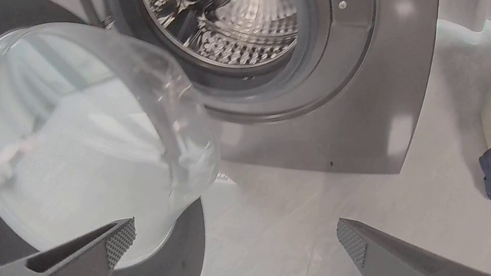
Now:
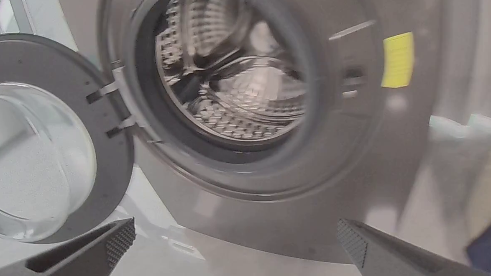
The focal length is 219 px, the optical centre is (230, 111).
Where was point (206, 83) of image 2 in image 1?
[203, 16]
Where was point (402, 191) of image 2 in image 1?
[416, 98]
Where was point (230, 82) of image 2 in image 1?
[227, 9]
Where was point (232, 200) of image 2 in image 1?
[250, 125]
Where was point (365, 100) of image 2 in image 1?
[359, 9]
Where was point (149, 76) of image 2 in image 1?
[142, 23]
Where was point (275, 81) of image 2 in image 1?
[272, 0]
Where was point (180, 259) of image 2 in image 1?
[213, 187]
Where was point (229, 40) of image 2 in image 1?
out of view
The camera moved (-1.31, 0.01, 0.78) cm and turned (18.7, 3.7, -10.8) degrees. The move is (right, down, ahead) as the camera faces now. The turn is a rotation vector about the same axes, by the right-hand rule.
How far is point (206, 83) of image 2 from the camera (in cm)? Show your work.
In image 1: (203, 16)
Lens distortion: too large to triangulate
Depth by eye ≈ 68.1 cm
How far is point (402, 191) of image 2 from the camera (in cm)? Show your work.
In image 1: (416, 98)
Lens distortion: too large to triangulate
Depth by eye ≈ 25.1 cm
